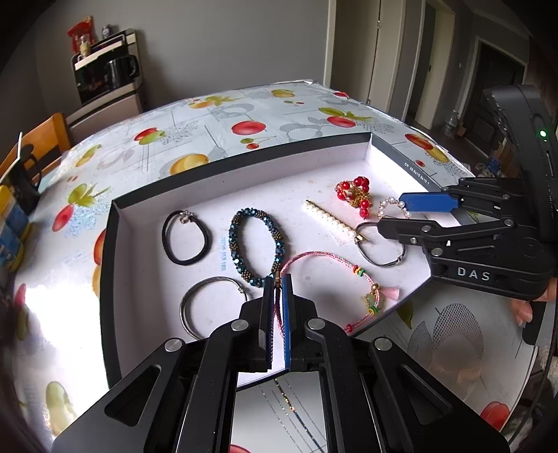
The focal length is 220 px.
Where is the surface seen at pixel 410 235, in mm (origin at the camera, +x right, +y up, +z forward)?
(93, -4, 132)

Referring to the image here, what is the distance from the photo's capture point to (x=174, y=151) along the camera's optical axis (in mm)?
275

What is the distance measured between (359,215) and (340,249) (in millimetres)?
45

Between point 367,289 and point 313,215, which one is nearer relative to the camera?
point 367,289

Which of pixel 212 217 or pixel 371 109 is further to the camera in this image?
pixel 371 109

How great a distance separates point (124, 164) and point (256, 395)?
13.68 inches

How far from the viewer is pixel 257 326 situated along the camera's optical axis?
8.1 centimetres

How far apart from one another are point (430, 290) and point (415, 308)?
0.03 m

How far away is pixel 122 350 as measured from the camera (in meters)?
0.09

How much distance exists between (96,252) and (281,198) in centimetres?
20.2

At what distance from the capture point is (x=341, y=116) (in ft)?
1.18

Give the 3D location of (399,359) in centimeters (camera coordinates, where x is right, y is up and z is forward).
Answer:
(4.1, -4.4, 5.5)

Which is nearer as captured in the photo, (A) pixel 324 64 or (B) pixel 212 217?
(B) pixel 212 217

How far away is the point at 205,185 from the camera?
18.8 centimetres

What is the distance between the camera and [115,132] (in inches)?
14.44

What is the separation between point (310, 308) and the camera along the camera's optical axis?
94mm

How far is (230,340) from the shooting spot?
6.8 centimetres

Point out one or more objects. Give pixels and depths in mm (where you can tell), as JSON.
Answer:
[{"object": "shallow white box lid", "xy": [244, 174], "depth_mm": 198}, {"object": "silver ring bangle", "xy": [377, 258]}, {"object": "black hair tie", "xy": [187, 240]}, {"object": "pearl bar clip", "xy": [331, 220], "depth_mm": 181}, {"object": "round pearl hair clip", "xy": [387, 206], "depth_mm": 197}, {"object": "blue bead bracelet", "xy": [256, 244]}]
